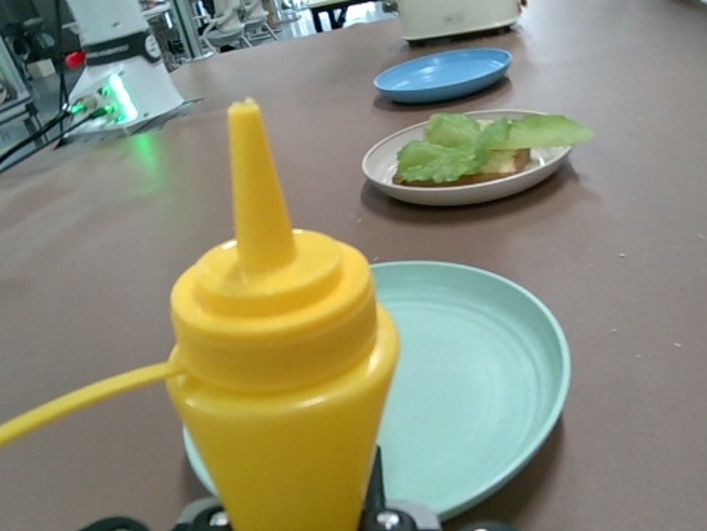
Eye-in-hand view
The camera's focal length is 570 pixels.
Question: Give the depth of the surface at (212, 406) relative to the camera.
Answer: Approximately 8.8 cm.

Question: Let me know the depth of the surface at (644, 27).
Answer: Its depth is about 91.0 cm.

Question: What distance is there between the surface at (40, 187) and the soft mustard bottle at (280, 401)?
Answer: It comes to 86.5 cm.

